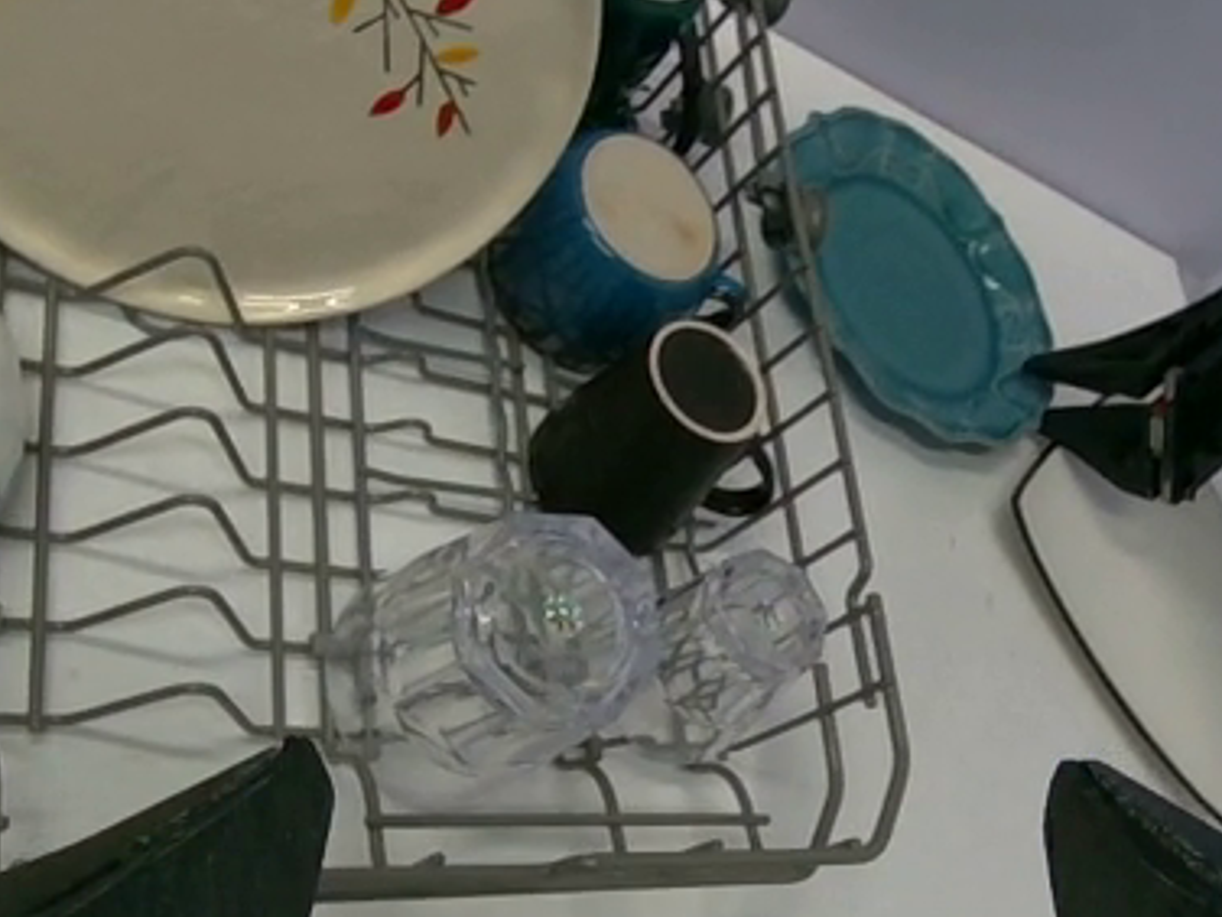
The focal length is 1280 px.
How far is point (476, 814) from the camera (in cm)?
44.0
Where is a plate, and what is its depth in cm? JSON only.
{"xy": [300, 60], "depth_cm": 38.2}
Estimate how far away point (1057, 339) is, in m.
0.793
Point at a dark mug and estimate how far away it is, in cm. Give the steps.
Pixel: (654, 427)
Edges: (602, 371), (697, 506)
Apparent size = sqrt((697 - 602)^2 + (506 - 371)^2) = 165 px
Actual size ≈ 6.0 cm
Distance from the camera = focal length * actual size / apparent size = 1280 * 6.0 / 165 = 46.5 cm
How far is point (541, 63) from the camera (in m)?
0.407
